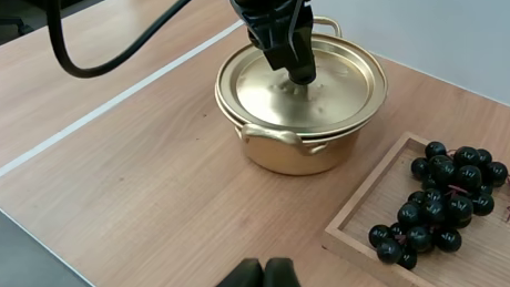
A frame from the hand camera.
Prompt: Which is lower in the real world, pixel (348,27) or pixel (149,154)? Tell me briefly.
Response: It's pixel (149,154).

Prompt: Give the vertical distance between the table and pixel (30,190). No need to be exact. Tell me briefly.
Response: Its height is 0 millimeters.

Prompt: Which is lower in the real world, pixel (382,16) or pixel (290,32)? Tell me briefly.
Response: It's pixel (382,16).

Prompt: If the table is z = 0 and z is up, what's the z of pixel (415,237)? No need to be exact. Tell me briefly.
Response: Its height is 45 millimeters.

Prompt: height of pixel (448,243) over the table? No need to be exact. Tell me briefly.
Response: It's 38 millimeters up.

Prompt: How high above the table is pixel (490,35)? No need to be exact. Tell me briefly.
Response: Its height is 80 millimeters.

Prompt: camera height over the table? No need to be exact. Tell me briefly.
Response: It's 332 millimeters up.

